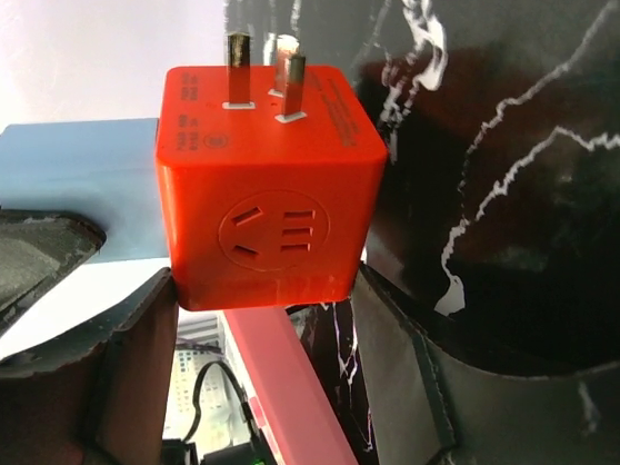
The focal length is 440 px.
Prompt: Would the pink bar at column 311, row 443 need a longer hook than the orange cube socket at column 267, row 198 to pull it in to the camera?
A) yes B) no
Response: A)

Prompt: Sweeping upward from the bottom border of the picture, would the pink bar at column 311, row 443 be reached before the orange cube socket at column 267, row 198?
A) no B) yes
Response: B)

